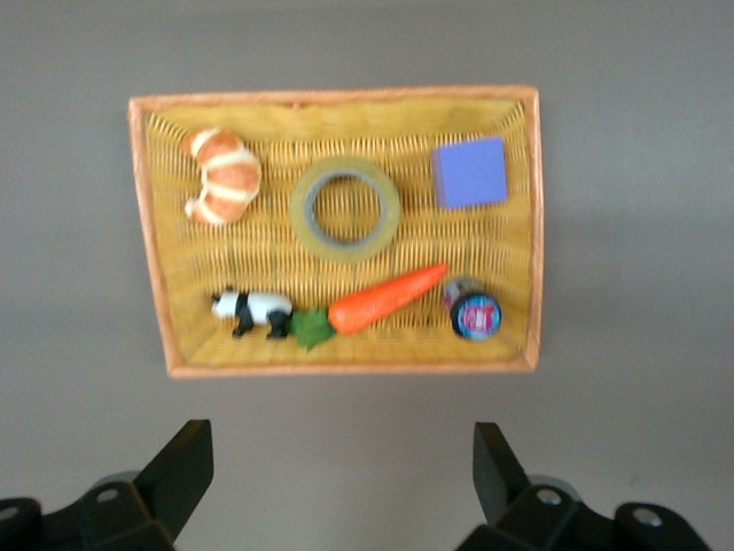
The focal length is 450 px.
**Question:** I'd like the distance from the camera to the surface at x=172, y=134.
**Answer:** Roughly 46.0 centimeters from the viewpoint.

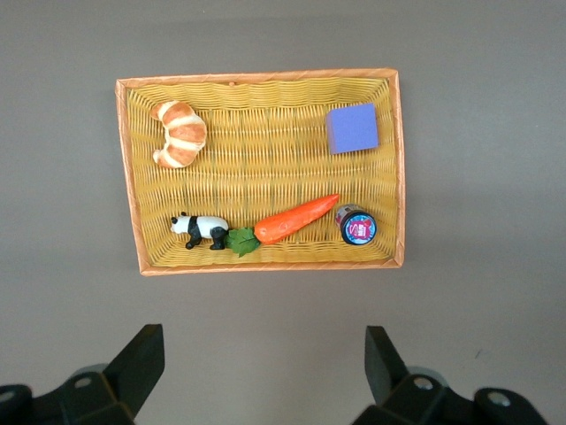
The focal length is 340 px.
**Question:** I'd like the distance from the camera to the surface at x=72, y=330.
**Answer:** Roughly 58.6 centimeters from the viewpoint.

